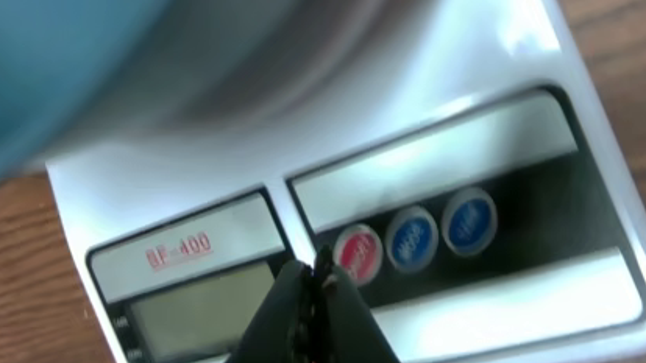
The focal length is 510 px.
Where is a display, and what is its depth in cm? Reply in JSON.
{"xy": [192, 318], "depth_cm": 14.4}
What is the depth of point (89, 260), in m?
0.154
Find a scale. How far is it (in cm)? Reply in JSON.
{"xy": [439, 165], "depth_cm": 11.6}
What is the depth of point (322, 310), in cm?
7.6
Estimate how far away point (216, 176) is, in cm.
13.6
